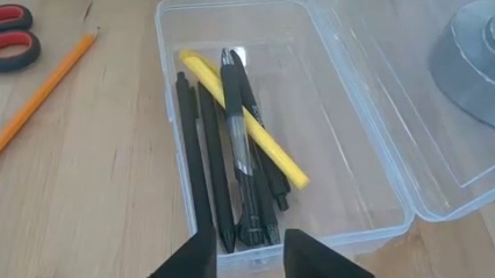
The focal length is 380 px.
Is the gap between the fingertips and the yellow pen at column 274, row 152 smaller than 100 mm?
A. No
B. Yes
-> A
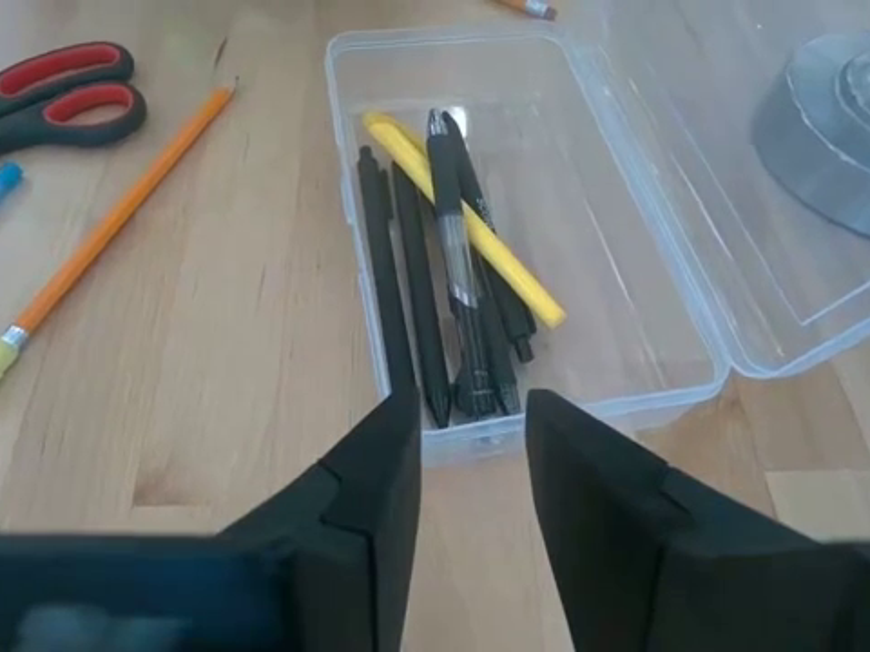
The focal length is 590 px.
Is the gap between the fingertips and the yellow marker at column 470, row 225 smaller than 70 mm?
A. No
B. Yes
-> A
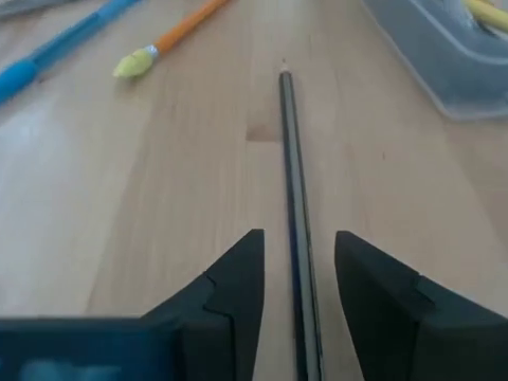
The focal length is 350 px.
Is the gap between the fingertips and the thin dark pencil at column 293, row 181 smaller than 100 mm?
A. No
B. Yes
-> B
